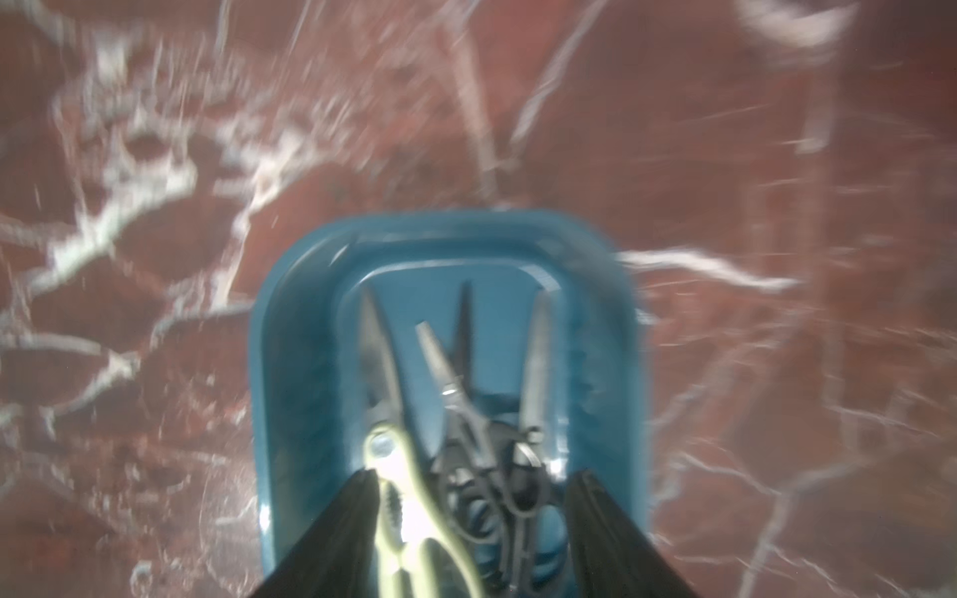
### Is the tool tip left of the scissors located at (410, 522)?
No.

### Ignoring left-right and up-down, how far ahead of the fingers along the approach axis is the scissors located at (410, 522), in mm? No need to be exact. Number only.
57

### Looking at the wrist camera feed, what's the up/down separation between the scissors located at (410, 522) and the gripper's pointing line, in mm? No need to be exact.
110 down

